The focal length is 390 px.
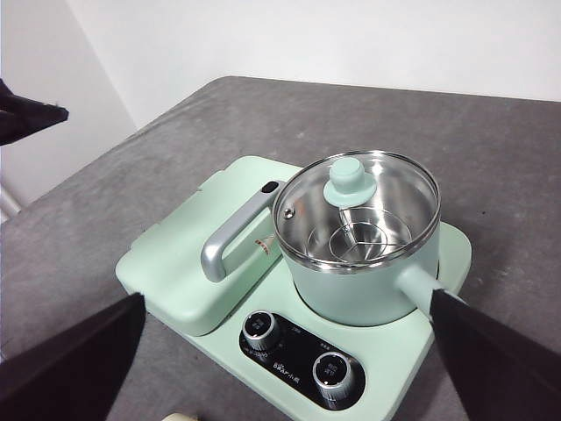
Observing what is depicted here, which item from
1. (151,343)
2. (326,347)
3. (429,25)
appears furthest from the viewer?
(429,25)

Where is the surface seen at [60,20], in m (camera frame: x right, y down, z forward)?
(-0.751, -0.626, 1.312)

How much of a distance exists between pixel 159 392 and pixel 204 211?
0.214 meters

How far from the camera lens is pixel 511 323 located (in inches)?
15.68

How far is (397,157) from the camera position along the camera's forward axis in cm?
39.5

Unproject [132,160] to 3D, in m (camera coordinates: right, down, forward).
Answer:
(-0.335, -0.107, 0.859)

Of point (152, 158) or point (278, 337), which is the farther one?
point (152, 158)

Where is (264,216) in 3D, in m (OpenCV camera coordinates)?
(-0.027, 0.008, 0.452)

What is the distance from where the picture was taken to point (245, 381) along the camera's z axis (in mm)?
370

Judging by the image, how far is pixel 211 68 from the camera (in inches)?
43.98

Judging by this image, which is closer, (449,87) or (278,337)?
(278,337)

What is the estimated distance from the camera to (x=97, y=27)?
1.318 metres

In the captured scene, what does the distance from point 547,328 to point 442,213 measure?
0.186 meters

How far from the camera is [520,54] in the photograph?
2.097ft

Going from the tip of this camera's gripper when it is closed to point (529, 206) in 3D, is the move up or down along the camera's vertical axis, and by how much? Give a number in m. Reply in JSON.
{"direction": "up", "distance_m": 0.033}

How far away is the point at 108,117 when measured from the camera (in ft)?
5.052

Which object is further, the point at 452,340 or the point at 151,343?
the point at 151,343

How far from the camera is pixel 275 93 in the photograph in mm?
941

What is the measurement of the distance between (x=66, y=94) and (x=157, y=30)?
0.495 m

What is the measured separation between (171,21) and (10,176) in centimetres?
80.1

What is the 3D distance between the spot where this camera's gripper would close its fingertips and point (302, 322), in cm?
28.3

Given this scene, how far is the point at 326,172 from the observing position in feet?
1.376

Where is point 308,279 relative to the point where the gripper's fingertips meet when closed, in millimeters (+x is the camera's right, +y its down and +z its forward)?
(18, 34, 235)

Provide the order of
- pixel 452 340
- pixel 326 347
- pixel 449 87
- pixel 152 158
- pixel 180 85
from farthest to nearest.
pixel 180 85 → pixel 152 158 → pixel 449 87 → pixel 326 347 → pixel 452 340

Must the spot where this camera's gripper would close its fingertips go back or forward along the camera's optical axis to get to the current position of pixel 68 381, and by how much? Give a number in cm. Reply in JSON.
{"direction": "back", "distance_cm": 3.7}

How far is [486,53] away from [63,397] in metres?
0.761
